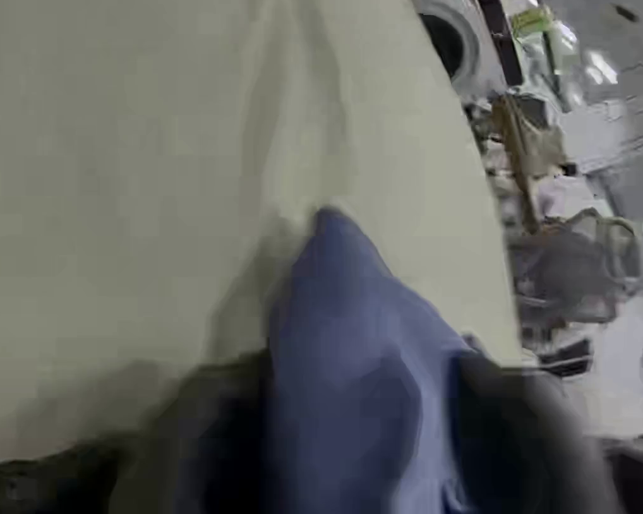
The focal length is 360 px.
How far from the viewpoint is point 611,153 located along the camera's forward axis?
5192 millimetres

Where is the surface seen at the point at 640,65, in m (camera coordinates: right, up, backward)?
(6.522, 3.659, -4.595)

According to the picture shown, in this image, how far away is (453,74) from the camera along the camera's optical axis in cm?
125.3

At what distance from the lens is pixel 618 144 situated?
501.6 centimetres

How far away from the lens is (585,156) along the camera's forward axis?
5431 mm

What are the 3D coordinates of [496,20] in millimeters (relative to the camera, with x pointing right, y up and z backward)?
(632, 849, -1003)

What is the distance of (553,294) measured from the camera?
4.454ft

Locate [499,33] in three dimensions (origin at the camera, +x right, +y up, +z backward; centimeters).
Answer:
(65.5, 81.6, -104.1)

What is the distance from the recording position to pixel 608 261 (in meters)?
1.21

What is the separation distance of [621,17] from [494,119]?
27.124 ft

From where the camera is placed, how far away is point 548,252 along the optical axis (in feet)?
4.55

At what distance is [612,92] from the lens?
5.04m

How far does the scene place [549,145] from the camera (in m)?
1.43
